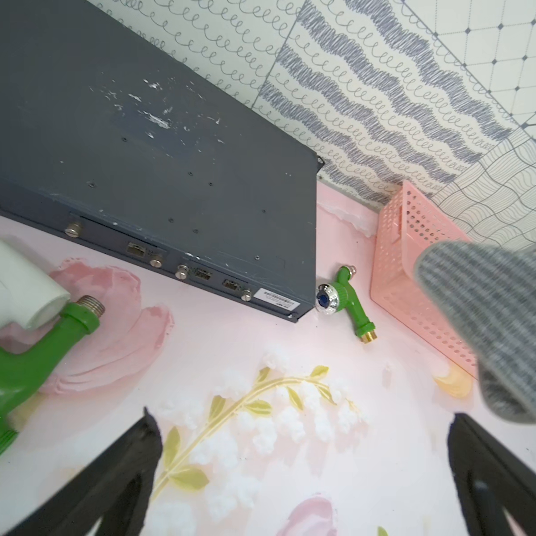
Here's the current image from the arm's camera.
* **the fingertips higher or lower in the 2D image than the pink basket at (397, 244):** Lower.
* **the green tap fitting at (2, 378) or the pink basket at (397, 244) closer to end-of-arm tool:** The green tap fitting.
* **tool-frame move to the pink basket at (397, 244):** Right 14.8 cm, down 10.7 cm, forward 37.9 cm.
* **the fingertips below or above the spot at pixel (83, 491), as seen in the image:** Above.
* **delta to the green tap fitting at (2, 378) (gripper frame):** Left 19.6 cm, down 6.2 cm, forward 7.9 cm.
